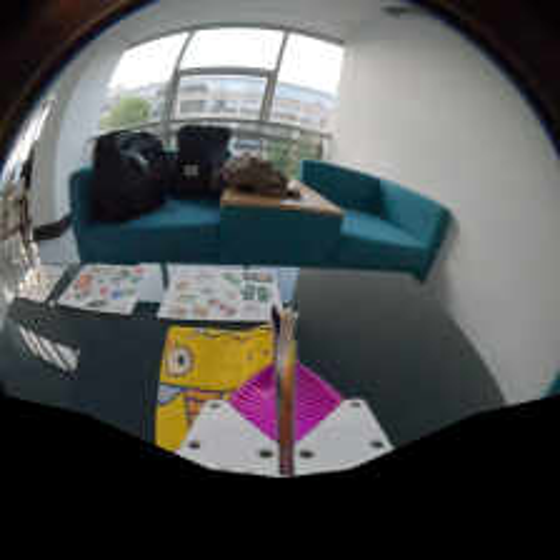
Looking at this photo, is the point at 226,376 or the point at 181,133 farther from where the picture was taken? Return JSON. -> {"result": "point at 181,133"}
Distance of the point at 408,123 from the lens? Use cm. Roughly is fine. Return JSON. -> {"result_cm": 102}
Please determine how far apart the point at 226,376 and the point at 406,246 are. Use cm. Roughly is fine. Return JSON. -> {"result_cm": 101}
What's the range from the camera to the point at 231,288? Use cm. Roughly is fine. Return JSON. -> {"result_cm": 40}
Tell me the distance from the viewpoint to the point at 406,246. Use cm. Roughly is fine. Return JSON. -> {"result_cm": 93}
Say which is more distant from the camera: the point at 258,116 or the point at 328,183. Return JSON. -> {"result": "point at 258,116"}
